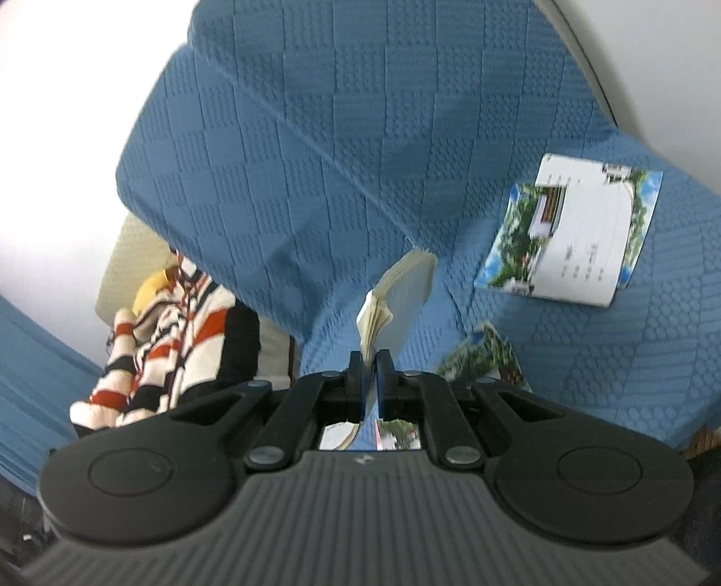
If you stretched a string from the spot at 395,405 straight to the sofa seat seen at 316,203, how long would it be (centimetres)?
Estimated: 44.6cm.
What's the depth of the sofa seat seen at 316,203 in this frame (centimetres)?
Its depth is about 50.0cm.
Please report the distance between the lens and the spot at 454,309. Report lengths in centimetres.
The spot at 454,309 sits about 44.0cm away.
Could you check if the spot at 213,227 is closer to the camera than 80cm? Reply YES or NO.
YES
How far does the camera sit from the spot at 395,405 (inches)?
Approximately 3.5in.
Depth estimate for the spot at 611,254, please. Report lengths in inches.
That's 11.4in.
